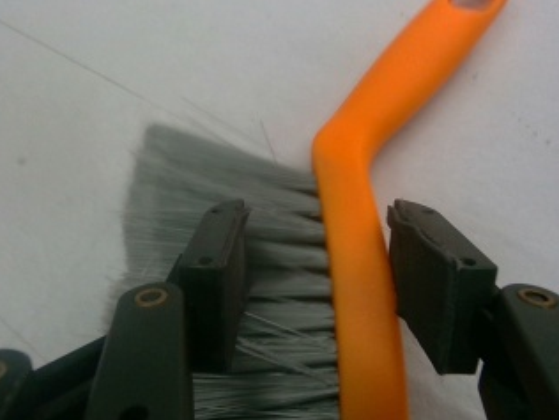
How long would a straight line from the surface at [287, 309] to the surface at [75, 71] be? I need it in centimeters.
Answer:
Roughly 14.2 cm.
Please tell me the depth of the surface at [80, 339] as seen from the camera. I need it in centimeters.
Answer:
Roughly 12.2 cm.
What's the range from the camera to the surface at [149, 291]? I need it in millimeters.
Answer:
Roughly 70 mm.
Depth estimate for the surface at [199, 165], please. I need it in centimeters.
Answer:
Roughly 14.2 cm.
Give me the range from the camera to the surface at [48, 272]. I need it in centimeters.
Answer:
Roughly 13.2 cm.
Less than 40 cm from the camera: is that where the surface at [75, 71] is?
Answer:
Yes.
